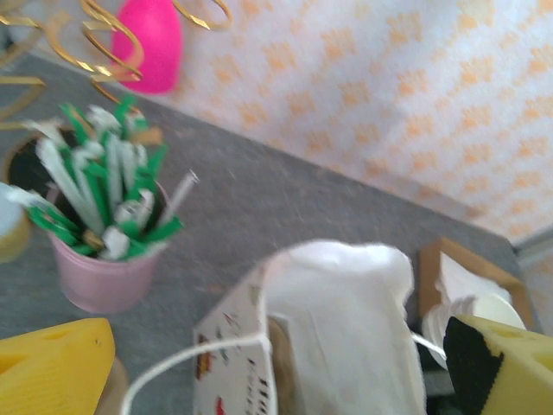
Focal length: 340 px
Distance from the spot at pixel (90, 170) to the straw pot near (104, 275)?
9.4 centimetres
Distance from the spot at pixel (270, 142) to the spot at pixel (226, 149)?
10.4 centimetres
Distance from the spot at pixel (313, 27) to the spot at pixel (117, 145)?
36.6 centimetres
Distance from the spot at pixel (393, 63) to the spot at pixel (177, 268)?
45.5 centimetres
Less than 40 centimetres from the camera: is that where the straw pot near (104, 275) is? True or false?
true
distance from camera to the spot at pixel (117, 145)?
28.5 centimetres
